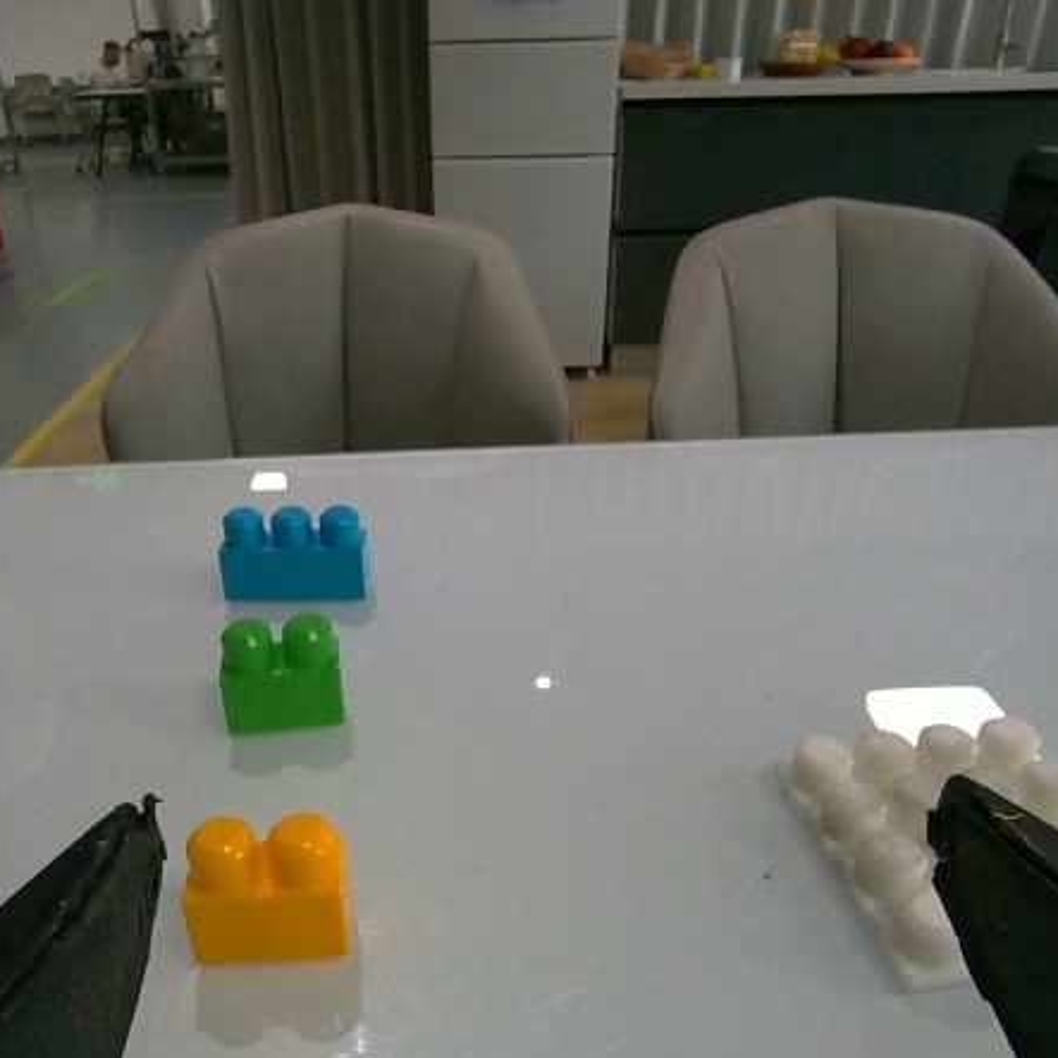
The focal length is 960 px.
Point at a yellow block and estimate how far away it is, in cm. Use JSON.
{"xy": [263, 887], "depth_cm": 36.8}
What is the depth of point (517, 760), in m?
0.492
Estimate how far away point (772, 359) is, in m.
1.015
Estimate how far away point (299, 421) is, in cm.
106.1
